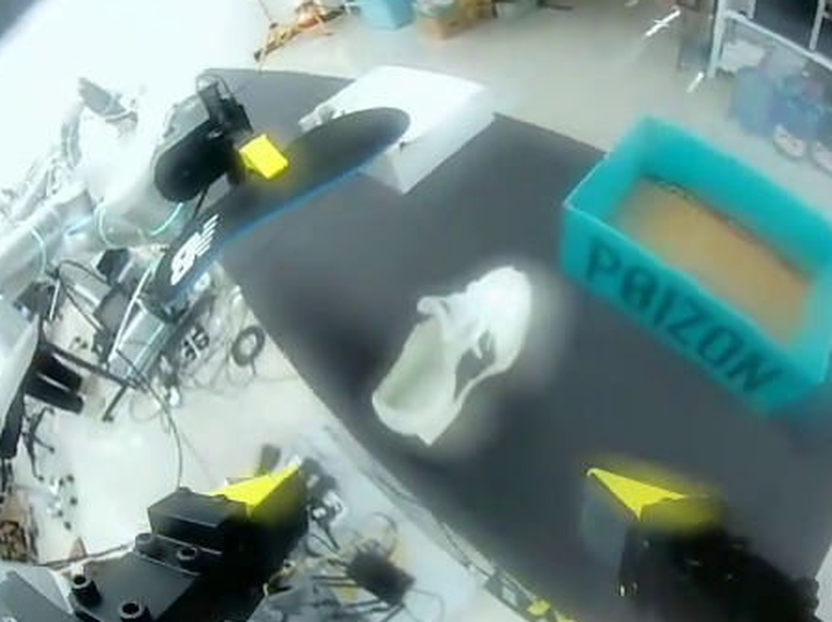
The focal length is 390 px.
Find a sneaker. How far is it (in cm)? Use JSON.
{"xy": [451, 352], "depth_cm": 47.7}
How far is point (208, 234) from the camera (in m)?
0.25
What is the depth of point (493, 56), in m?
2.29
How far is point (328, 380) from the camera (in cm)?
62.2
